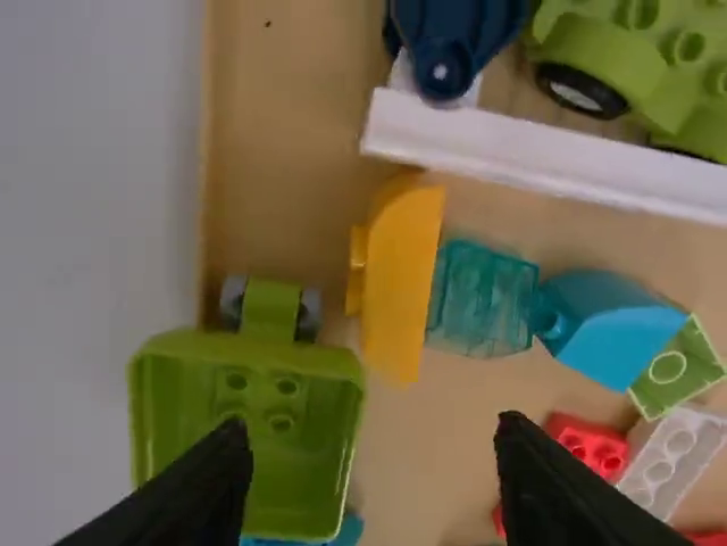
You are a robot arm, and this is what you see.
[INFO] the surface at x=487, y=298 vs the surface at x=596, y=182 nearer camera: the surface at x=596, y=182
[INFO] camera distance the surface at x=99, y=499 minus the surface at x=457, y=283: 5.6 cm
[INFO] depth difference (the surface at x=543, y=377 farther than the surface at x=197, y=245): 3.0 cm
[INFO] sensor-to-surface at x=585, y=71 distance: 11.7 cm
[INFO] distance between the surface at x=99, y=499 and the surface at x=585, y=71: 25.8 cm
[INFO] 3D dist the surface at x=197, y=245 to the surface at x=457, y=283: 9.0 cm
